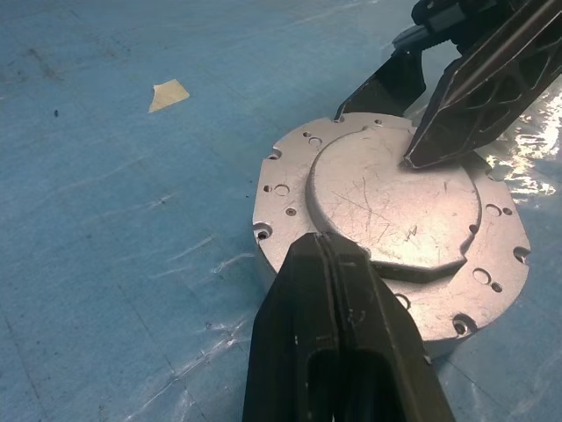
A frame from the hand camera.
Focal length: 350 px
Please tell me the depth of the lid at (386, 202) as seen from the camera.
11.3cm.
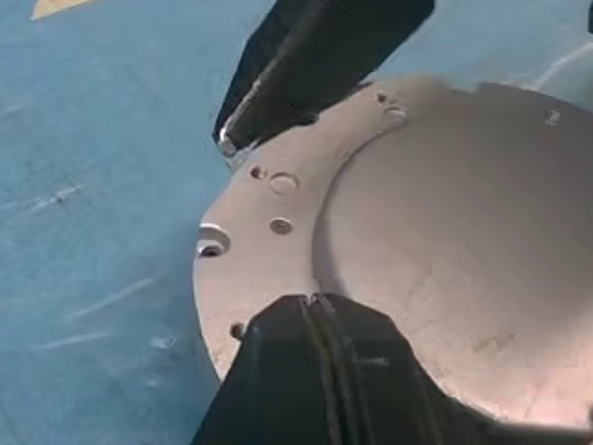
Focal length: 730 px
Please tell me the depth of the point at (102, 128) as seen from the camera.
19.0cm.
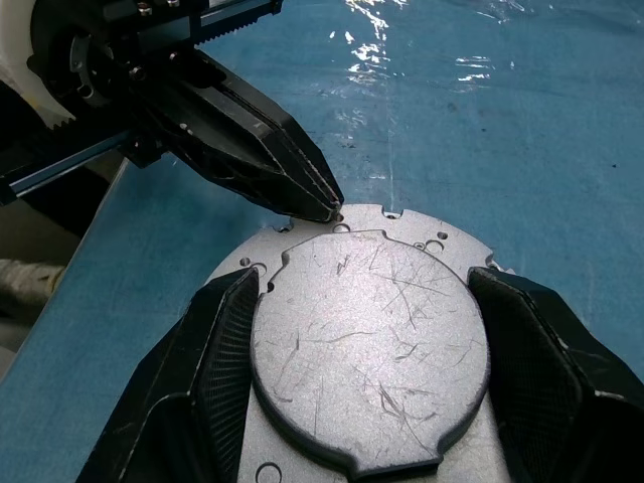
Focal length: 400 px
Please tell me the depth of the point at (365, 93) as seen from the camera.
24.7cm.
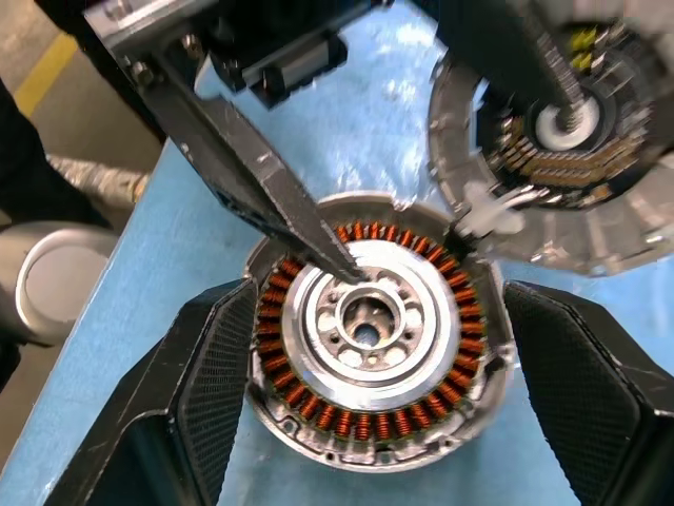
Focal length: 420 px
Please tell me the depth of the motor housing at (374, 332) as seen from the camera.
14.8cm.
